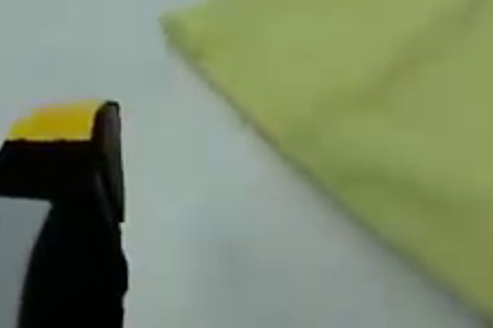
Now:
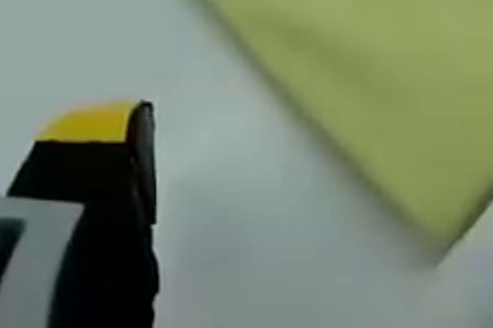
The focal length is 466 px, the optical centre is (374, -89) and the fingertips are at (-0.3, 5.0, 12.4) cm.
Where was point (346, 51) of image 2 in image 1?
[433, 188]
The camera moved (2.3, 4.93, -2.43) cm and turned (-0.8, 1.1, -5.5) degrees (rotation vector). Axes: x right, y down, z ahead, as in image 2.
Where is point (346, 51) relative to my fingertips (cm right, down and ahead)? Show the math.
In image 1: (433, 188)
Lens distortion: too large to triangulate
Depth ≈ 18.1 cm
Right of the camera ≈ -1.1 cm
Down from the camera ≈ 5.6 cm
From the fingertips = (right, down, depth) - fingertips = (-1.1, 5.6, 18.1) - (-0.3, 5.0, 12.4) = (-0.8, 0.6, 5.7) cm
Would closing now pinch that exact spot? no
